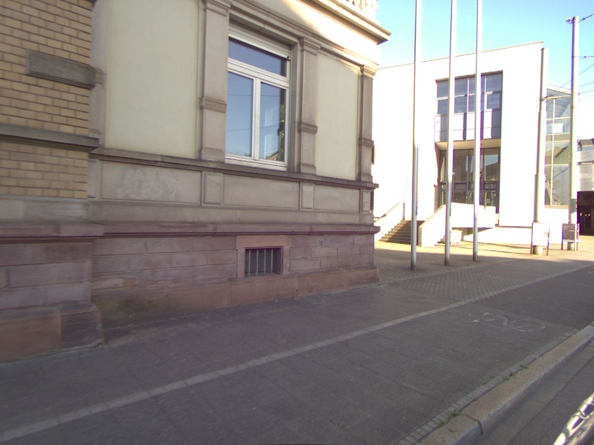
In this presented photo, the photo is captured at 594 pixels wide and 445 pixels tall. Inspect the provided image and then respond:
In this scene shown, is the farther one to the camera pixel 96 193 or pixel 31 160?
pixel 96 193

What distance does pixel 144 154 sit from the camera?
458cm

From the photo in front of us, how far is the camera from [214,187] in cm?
528

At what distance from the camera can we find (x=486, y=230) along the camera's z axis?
22543mm

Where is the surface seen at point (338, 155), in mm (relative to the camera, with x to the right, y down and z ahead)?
(808, -1257, 7116)

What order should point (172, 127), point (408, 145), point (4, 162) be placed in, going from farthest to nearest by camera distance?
point (408, 145) → point (172, 127) → point (4, 162)

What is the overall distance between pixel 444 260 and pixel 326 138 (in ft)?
23.4

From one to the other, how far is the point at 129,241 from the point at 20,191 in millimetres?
1306

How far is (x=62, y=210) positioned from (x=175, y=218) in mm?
1451

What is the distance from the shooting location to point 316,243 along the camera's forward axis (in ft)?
21.6

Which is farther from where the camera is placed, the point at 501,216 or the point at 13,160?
the point at 501,216

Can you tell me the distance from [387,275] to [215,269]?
15.0 feet

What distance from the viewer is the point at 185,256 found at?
5.01 meters

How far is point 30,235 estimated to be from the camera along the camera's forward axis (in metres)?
3.40

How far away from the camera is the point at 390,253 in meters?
13.8

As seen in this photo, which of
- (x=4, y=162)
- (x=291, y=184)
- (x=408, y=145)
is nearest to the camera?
(x=4, y=162)

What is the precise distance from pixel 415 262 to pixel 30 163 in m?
9.89

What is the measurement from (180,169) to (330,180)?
2826 mm

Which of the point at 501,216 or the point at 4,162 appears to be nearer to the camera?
the point at 4,162

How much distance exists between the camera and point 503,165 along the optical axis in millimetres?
21864

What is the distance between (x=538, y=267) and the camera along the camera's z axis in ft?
34.2

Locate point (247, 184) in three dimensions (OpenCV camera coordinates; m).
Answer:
(-0.77, -0.57, 5.69)

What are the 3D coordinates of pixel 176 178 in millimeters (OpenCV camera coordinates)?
(-1627, -572, 4982)
